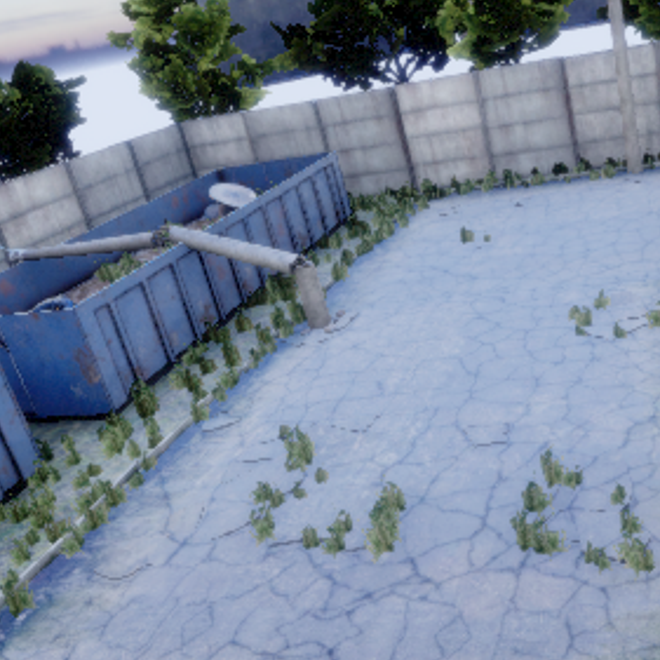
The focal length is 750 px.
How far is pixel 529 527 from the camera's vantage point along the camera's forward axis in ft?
28.5

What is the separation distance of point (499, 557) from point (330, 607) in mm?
1986

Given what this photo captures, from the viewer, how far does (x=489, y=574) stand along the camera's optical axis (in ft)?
28.3

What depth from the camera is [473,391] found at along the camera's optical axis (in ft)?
40.7

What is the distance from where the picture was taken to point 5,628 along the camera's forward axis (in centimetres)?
1056

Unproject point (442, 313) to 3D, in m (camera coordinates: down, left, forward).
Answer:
(-0.38, -2.43, 15.70)

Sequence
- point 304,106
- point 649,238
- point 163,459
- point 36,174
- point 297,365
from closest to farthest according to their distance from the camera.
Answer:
point 163,459, point 297,365, point 649,238, point 36,174, point 304,106

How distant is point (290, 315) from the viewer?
17.9m

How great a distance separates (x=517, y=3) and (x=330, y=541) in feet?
60.1

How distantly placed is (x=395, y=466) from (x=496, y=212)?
12.3 meters

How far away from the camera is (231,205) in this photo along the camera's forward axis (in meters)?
23.2

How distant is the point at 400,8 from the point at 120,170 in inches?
468

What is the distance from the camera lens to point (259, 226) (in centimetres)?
1978

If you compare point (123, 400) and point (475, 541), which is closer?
point (475, 541)

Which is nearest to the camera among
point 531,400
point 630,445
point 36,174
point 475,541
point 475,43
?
point 475,541

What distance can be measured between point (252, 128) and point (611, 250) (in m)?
15.4

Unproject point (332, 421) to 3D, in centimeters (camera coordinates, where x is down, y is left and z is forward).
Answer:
(145, -13, 1279)

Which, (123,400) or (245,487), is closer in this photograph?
(245,487)

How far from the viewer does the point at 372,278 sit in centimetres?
1889

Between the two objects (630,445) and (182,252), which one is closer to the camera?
(630,445)

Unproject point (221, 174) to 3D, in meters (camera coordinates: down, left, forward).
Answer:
(-5.25, 3.41, 25.75)

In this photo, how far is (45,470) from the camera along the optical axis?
13.8 metres

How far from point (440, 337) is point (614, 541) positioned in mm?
6829
